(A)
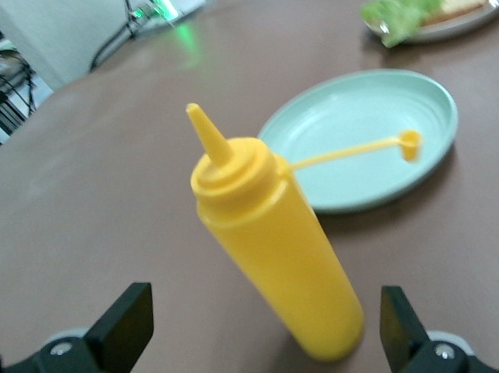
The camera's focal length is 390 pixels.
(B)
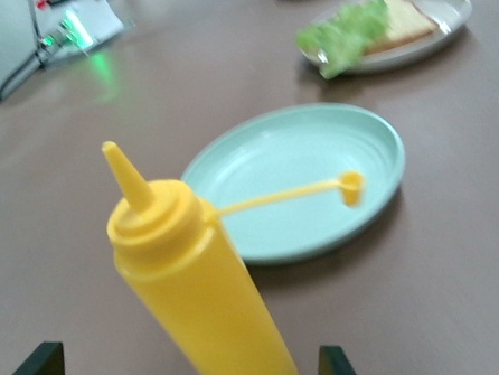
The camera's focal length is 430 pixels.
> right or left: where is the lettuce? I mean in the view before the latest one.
Right
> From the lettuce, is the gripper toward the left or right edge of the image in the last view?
Left
